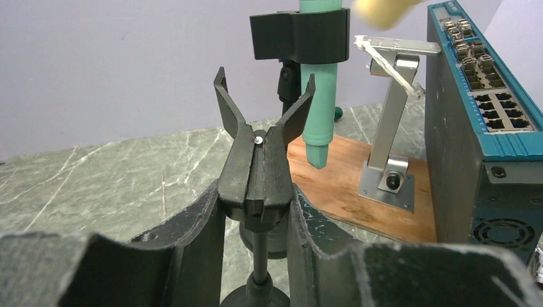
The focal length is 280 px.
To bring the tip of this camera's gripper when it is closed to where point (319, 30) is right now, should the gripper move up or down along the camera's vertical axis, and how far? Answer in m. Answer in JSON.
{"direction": "up", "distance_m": 0.117}

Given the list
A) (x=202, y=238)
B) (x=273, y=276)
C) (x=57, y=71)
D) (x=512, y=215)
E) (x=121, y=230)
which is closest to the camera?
(x=202, y=238)

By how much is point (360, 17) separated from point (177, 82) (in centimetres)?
41.6

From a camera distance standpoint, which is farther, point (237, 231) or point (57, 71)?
point (57, 71)

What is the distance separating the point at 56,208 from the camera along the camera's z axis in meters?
0.45

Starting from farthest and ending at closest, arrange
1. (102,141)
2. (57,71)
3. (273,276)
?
(102,141), (57,71), (273,276)

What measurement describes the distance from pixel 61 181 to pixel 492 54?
0.67 m

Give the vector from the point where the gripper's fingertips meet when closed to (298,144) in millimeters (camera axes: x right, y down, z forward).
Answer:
(67, -40, 452)

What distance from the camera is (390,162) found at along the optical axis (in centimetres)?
48.2

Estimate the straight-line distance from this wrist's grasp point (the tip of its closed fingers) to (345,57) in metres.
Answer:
0.14

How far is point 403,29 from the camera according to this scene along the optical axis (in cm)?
65.7

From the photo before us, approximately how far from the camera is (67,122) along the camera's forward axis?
21.17 inches

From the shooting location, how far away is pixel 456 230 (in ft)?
0.90

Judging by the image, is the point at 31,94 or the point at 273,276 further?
the point at 31,94

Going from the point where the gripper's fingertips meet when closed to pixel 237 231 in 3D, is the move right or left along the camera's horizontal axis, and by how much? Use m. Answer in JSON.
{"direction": "left", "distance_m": 0.047}

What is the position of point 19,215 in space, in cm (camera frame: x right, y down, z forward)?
(-40.5, 9.8, 44.1)

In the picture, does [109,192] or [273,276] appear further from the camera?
[109,192]

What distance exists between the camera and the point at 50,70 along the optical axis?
0.48 meters

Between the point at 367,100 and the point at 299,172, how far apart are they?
36.1 centimetres

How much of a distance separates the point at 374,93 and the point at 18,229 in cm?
80.6

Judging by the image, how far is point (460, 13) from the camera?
41.2cm

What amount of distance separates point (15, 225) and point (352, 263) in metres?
0.57

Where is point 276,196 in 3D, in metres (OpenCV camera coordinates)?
(0.003, 0.018, 0.117)

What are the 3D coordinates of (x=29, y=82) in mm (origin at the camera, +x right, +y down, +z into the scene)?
(-422, -127, 477)

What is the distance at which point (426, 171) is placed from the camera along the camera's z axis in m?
0.56

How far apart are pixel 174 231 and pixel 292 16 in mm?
206

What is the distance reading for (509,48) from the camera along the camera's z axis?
0.69m
